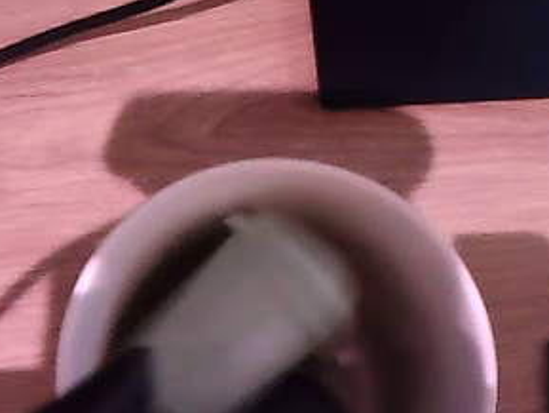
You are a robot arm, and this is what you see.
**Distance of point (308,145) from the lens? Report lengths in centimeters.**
26.7

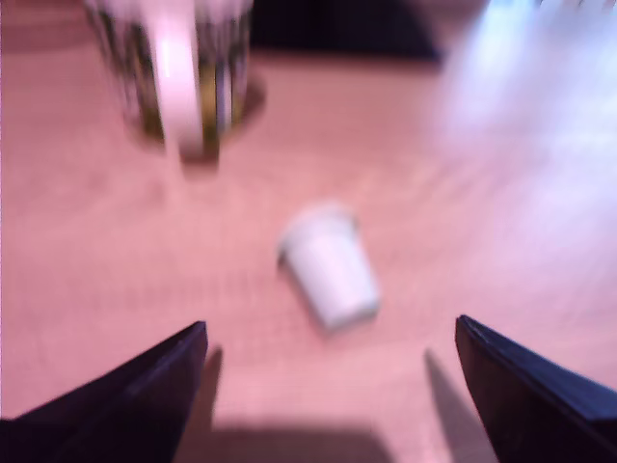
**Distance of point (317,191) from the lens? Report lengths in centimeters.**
22.7

